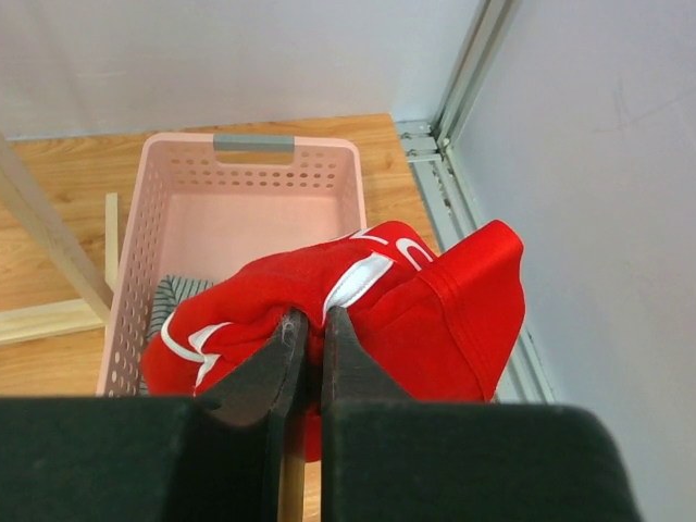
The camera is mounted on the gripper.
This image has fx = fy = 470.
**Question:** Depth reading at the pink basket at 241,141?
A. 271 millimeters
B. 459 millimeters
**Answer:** B.

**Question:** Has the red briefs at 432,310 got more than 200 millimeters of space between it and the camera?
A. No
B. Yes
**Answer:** A.

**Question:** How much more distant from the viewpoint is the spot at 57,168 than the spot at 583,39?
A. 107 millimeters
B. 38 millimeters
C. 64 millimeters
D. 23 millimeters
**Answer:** A.

